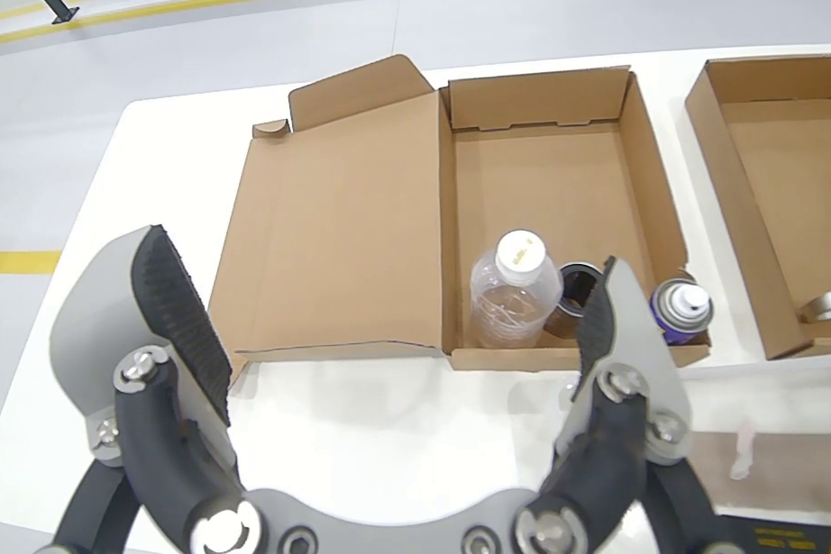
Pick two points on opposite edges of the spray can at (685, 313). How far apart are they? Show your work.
True span: about 4.7 cm
Opposite edges: (669, 279), (696, 337)
Span in pixels = sqrt((696 - 669)^2 + (337 - 279)^2) = 64 px
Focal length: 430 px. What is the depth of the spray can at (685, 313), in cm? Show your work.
Depth = focal length * true span / span in pixels = 430 * 4.7 / 64 = 31.6 cm
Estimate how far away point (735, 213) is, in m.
0.421
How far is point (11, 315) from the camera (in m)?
1.462
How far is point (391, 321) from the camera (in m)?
0.399
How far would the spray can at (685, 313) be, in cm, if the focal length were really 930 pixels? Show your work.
Depth = focal length * true span / span in pixels = 930 * 4.7 / 64 = 68.3 cm
